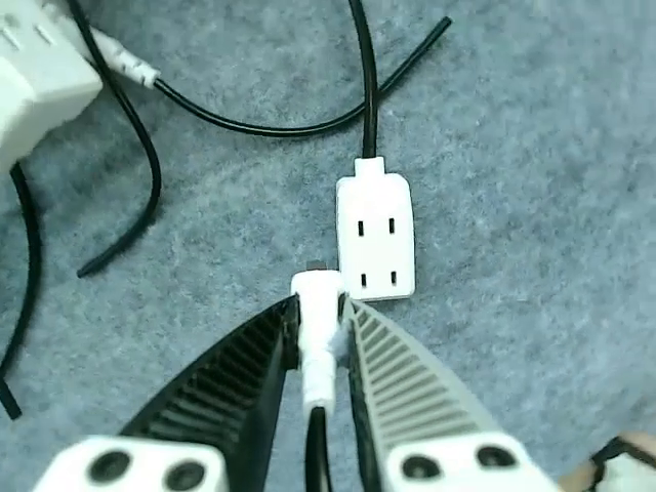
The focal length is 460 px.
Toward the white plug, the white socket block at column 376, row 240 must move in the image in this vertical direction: down.
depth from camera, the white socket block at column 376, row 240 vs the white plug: farther
